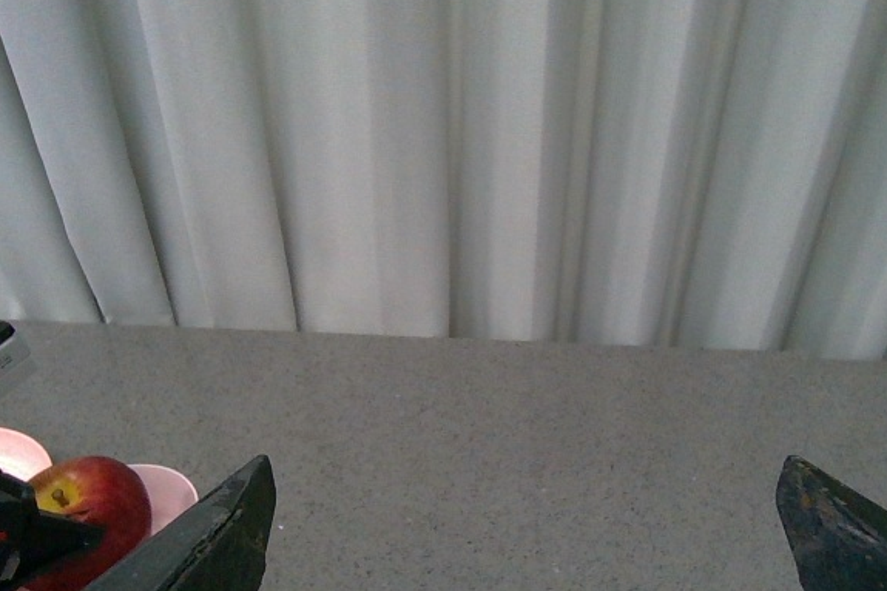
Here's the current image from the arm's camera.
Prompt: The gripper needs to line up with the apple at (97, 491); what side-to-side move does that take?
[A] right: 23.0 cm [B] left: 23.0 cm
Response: [B]

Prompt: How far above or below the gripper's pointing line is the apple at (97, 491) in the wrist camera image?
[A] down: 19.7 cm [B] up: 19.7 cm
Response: [A]

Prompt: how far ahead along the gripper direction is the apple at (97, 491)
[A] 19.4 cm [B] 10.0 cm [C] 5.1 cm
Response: [A]

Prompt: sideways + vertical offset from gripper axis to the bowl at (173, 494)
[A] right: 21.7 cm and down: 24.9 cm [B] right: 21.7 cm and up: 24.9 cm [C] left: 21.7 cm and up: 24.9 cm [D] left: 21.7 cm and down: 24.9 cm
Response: [D]

